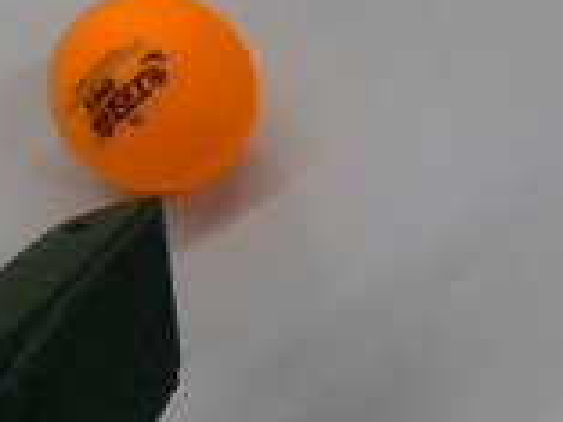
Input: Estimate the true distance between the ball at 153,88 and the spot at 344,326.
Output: 5.9 centimetres.
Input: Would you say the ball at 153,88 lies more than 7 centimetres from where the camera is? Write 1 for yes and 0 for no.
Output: 1
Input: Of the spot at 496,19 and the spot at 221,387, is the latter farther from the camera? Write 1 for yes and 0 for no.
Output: 0
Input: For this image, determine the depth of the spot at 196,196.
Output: 17.8 centimetres.
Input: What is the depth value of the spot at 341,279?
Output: 16.7 centimetres.
